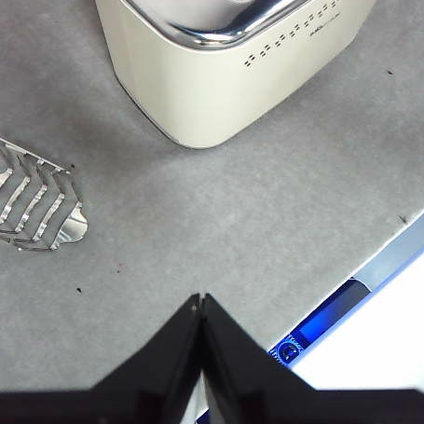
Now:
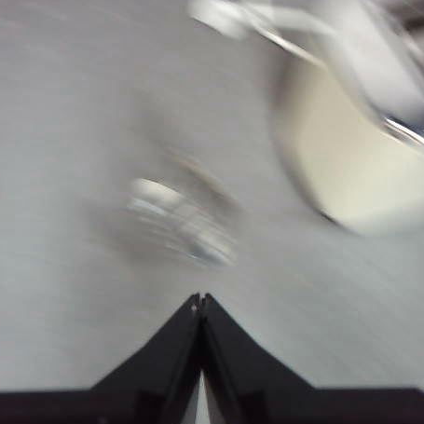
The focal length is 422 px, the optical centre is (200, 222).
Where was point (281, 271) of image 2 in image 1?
[140, 220]
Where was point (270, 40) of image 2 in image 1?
out of view
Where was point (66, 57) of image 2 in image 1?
out of view
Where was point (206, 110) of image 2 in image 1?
out of view
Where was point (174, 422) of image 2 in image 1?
on the gripper
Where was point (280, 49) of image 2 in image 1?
out of view
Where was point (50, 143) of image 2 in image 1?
out of view
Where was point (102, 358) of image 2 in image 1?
out of view
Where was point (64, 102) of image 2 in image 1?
out of view
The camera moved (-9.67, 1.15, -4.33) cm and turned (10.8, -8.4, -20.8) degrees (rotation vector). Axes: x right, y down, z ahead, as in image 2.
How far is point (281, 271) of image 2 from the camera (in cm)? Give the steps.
Match in image 1: (140, 220)
Lens distortion: small
With the camera's turn undone = (140, 220) rotated by (-10.8, 8.4, 20.8) degrees = (191, 288)
Shift in x = 191 - 281 = -90 px
Pixels from centre = 191 - 200 = -9 px
Depth = (focal length * move right - pixels from centre * move ahead) / shift = (422 * (-9.67) - (-9) * (-4.33)) / (-90) = (-4080.74 - 38.97) / (-90) = -4119.71 / (-90) = 45.8 cm
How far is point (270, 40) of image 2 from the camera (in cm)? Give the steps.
Match in image 1: out of view, so can't triangulate
Depth: about 59.6 cm
